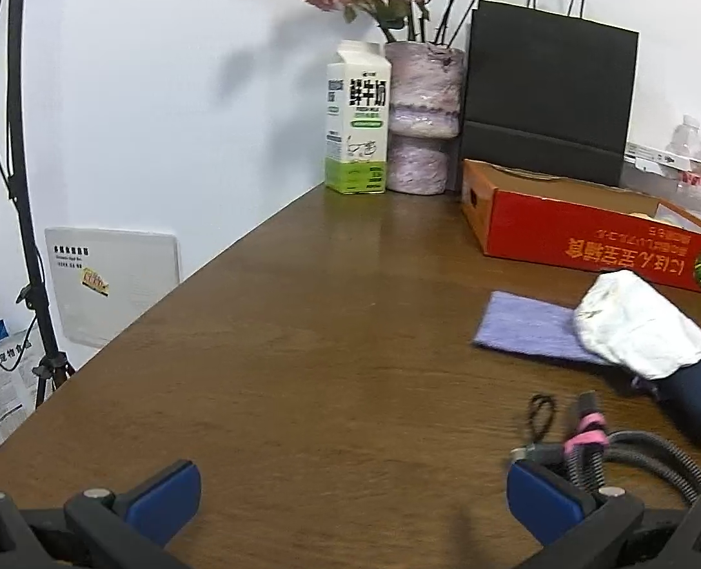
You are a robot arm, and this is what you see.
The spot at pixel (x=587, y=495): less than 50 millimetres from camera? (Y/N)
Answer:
N
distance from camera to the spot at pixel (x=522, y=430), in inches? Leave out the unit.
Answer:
9
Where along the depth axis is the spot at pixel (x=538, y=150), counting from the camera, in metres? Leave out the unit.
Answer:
0.67
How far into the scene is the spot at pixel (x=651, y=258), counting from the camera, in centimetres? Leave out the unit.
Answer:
45
